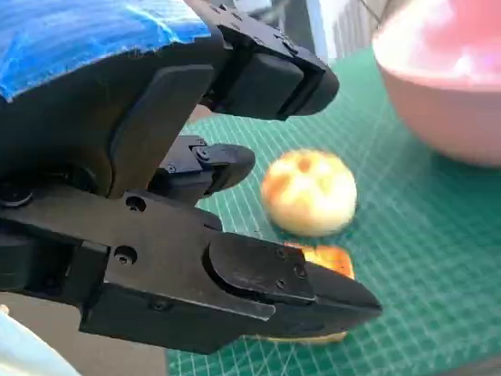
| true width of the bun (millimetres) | 78 |
